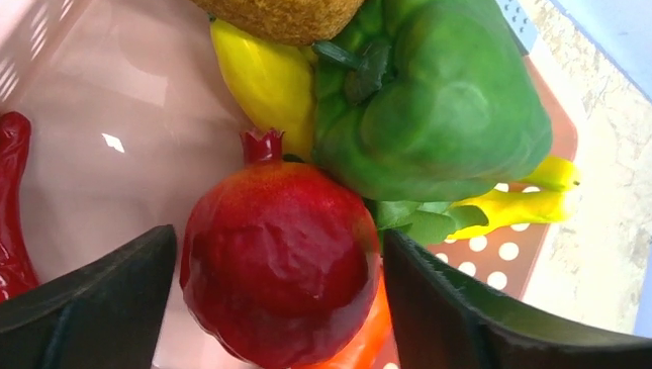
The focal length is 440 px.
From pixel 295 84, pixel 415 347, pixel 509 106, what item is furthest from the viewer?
pixel 295 84

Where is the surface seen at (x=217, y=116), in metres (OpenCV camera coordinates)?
(-0.046, -0.029, 0.183)

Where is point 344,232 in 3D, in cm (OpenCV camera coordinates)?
(0.5, 1.4, 12.8)

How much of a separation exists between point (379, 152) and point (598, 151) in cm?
36.9

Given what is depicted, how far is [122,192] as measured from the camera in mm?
164

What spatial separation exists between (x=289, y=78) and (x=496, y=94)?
7.3cm

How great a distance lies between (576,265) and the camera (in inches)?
16.24

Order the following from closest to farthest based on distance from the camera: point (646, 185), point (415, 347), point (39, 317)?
1. point (39, 317)
2. point (415, 347)
3. point (646, 185)

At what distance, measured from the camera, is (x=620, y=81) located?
426mm

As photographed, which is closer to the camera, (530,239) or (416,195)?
(416,195)

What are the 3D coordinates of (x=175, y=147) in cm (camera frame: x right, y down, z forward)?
(-6.2, -1.5, 17.4)

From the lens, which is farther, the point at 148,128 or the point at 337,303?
the point at 148,128

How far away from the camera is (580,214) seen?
1.335 feet

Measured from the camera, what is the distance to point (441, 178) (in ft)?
0.46

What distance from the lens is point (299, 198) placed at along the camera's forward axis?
0.416ft

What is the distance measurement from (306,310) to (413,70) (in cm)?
7.1

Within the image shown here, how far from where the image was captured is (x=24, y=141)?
0.14 meters

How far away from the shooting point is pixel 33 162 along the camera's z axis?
14.5 centimetres

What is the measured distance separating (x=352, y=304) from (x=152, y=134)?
102 millimetres

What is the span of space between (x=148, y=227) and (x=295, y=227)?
81 millimetres

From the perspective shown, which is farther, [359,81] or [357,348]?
[357,348]

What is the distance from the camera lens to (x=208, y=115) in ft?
0.59
